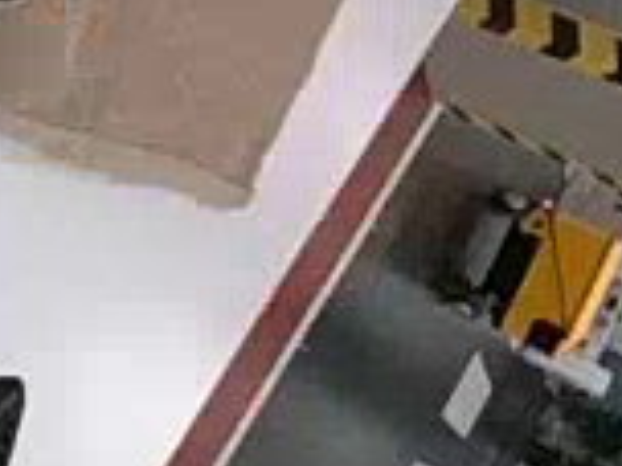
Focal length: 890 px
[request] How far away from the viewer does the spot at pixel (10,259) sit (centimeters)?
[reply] 36.9
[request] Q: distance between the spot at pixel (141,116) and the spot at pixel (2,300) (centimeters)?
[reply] 9.7
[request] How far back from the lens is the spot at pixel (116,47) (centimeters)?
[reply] 35.9
